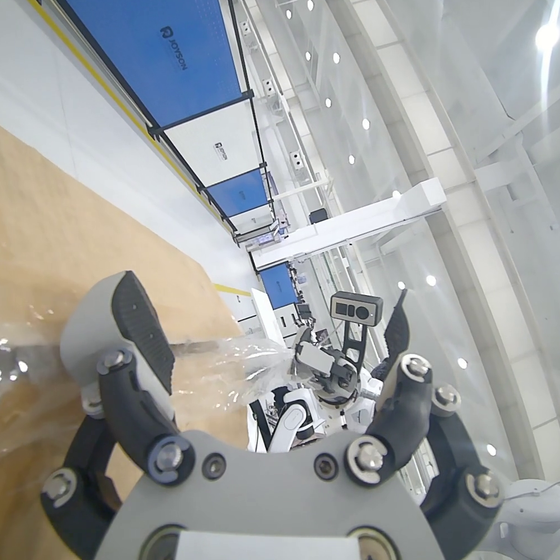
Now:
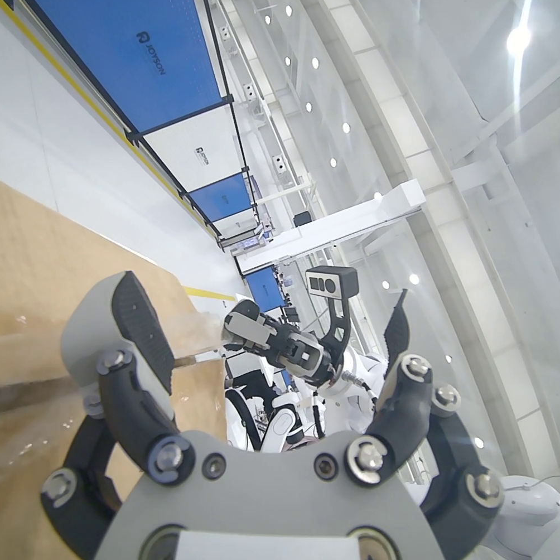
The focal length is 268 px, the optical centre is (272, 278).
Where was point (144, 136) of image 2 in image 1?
[165, 130]
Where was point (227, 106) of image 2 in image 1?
[247, 101]
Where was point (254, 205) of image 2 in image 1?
[270, 201]
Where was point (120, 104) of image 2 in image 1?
[143, 99]
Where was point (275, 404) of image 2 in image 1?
[286, 399]
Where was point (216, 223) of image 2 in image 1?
[232, 218]
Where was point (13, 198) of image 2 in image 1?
[65, 179]
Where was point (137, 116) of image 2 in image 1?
[158, 110]
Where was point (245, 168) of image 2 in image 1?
[262, 164]
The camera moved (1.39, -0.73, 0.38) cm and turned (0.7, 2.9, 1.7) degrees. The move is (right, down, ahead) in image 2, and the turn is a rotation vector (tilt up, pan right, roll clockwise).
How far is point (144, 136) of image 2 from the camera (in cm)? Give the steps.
Match in image 1: (165, 130)
Lens distortion: small
Corrected for the turn = (165, 130) rotated by (-0.7, -2.9, -1.7) degrees = (145, 134)
Disparity in y = 134 - 136 = -2 px, too small to triangulate
Depth by eye ≈ 266.8 cm
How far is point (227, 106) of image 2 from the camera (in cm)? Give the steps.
Match in image 1: (247, 101)
Lens distortion: small
Corrected for the turn = (247, 101) rotated by (-0.7, -2.9, -1.7) degrees = (228, 106)
Disparity in x = 228 - 227 = 1 px, too small to triangulate
Depth by eye ≈ 270.1 cm
